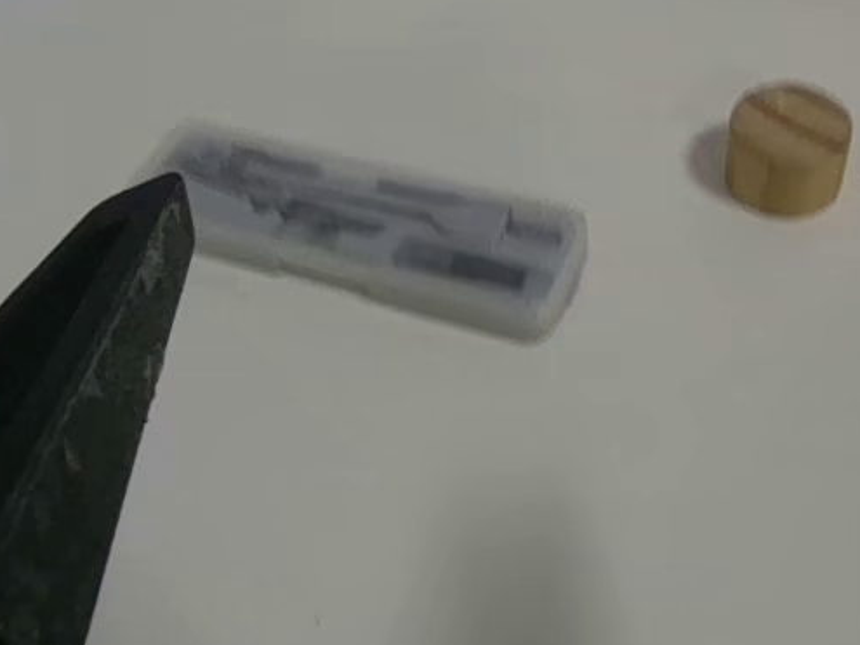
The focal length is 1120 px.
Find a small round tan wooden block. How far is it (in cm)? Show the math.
Location: (791, 119)
Edges: (783, 215), (793, 83)
Size in the image = √((793 - 783)² + (215 - 83)²) = 132 px
Real size ≈ 3.6 cm
Depth = focal length · real size / size in the image = 1120 · 3.6 / 132 = 30.5 cm
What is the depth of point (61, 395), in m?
0.086
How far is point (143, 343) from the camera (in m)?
0.106
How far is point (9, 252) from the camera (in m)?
0.319
